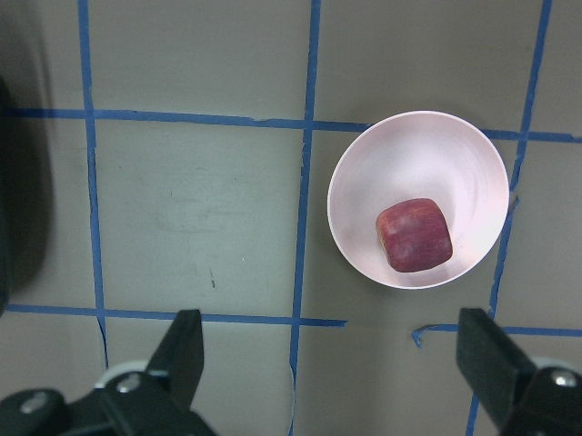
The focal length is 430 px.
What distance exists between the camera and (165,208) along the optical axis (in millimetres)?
486

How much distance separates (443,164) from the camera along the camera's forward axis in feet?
1.549

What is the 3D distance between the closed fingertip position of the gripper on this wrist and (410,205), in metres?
0.296

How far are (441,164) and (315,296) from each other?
21.2cm

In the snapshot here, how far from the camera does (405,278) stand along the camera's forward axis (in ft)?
1.596

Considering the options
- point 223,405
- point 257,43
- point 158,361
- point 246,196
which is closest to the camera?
point 158,361

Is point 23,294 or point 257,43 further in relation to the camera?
point 23,294

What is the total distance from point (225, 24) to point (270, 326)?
348 mm

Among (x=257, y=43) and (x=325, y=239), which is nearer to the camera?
(x=257, y=43)

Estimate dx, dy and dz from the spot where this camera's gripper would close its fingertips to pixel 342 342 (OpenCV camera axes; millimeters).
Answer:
(43, 119, 370)

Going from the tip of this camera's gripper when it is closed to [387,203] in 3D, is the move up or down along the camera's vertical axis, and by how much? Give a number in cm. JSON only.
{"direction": "up", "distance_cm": 5.4}

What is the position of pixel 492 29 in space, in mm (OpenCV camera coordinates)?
(203, -196, 445)

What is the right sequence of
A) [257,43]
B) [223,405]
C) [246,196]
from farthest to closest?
[223,405]
[246,196]
[257,43]

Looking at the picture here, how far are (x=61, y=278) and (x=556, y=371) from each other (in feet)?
1.744

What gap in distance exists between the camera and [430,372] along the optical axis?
541mm

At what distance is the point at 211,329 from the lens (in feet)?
1.716

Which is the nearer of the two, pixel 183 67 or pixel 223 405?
pixel 183 67

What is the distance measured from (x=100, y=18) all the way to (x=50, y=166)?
16.9 cm

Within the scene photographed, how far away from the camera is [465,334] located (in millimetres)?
138

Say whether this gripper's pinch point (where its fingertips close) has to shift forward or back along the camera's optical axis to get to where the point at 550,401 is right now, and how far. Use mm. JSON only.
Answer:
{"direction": "back", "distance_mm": 69}

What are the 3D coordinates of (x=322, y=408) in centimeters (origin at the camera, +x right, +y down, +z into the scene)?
(3.1, 25.0, 55.2)

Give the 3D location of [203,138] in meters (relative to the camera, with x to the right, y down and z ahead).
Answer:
(-0.105, -0.086, 0.468)

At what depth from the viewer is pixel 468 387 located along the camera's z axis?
1.793ft

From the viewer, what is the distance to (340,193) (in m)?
0.468

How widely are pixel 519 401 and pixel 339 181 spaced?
0.367m

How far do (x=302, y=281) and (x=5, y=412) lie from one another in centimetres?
42.7

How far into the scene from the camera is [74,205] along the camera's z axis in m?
0.484
